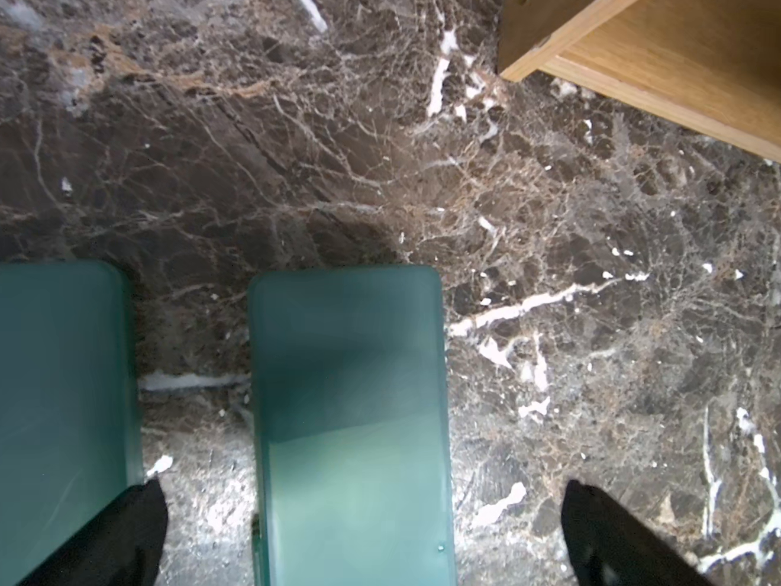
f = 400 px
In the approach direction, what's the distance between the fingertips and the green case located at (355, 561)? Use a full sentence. Only counting the approach direction, the green case located at (355, 561) is forward of the fingertip plane by 0.6 inches.
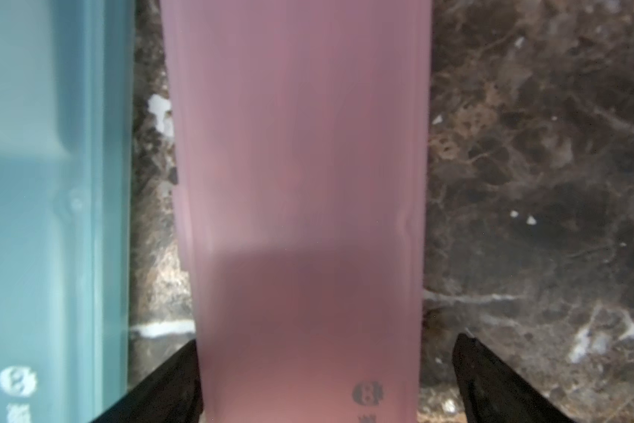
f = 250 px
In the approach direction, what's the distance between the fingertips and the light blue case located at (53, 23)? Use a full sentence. Only counting the approach direction, the light blue case located at (53, 23) is forward of the fingertip plane by 1.2 inches.
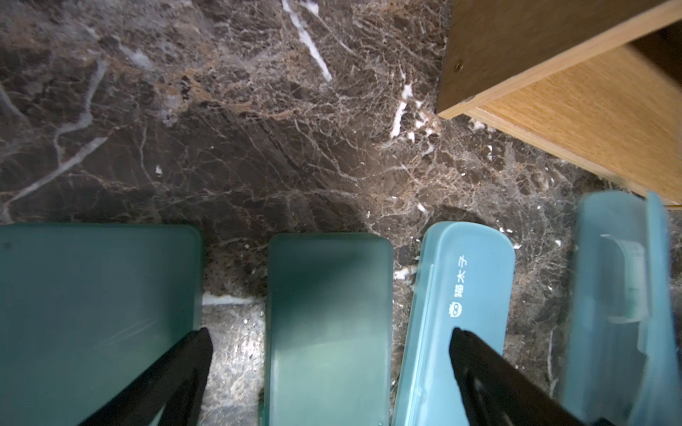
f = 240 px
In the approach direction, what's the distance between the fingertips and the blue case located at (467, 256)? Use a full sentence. Only counting the approach direction, the blue case located at (467, 256) is forward of the fingertip plane by 2.7 inches.
